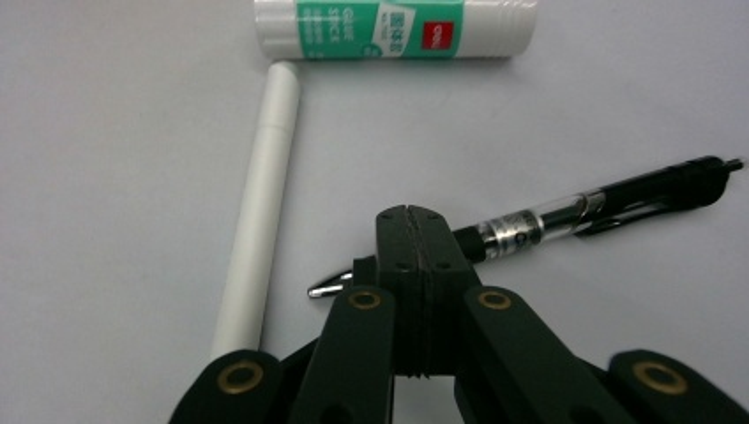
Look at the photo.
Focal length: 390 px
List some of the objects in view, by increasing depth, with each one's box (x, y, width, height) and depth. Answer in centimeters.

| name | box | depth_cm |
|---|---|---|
| white stylus pen | [212, 62, 88, 298] | 11.1 |
| black pen | [307, 157, 437, 142] | 12.4 |
| white green glue stick | [254, 0, 283, 60] | 13.2 |

